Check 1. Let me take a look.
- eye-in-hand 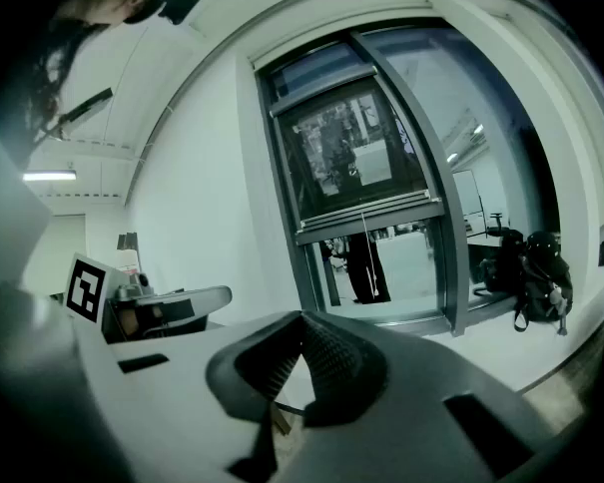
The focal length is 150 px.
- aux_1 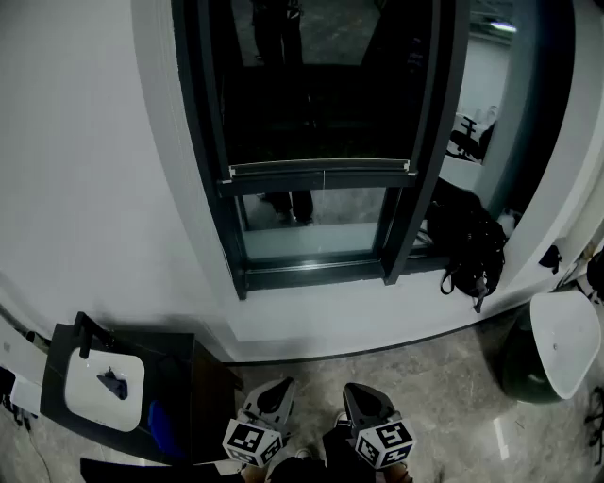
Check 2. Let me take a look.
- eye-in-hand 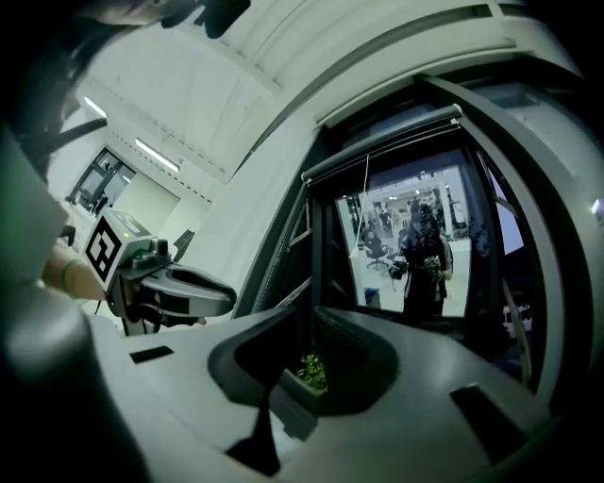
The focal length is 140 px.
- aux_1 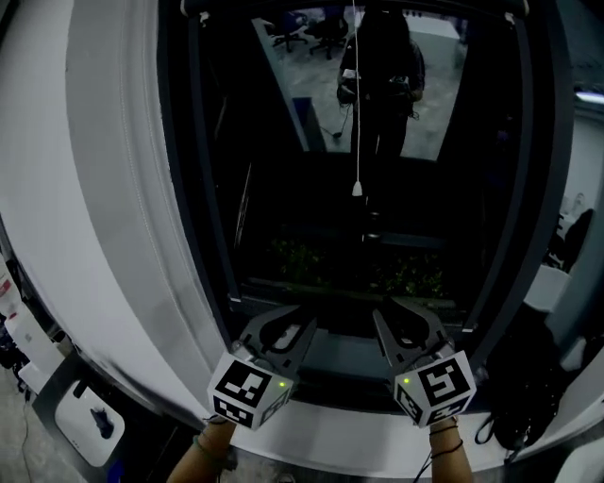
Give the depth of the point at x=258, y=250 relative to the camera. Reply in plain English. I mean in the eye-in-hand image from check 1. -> The point at x=258, y=250 is at a depth of 59.8 cm.
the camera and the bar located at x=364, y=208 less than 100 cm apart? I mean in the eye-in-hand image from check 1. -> yes
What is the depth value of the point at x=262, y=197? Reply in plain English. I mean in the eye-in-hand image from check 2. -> The point at x=262, y=197 sits 59.9 cm from the camera.
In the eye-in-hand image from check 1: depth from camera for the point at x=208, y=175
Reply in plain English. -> Seen from the camera, the point at x=208, y=175 lies at a depth of 67.2 cm.
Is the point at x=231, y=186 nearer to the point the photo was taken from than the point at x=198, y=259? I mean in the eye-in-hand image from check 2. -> no
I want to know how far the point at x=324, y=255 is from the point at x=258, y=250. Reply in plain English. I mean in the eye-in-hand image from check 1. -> Straight-line distance, the point at x=324, y=255 to the point at x=258, y=250: 40.1 cm.
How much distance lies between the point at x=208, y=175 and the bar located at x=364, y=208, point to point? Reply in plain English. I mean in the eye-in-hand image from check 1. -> The segment joining the point at x=208, y=175 and the bar located at x=364, y=208 has a length of 80.7 cm.
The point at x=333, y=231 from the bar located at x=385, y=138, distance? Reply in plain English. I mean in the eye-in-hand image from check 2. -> The direct distance between the point at x=333, y=231 and the bar located at x=385, y=138 works out to 50.9 cm.
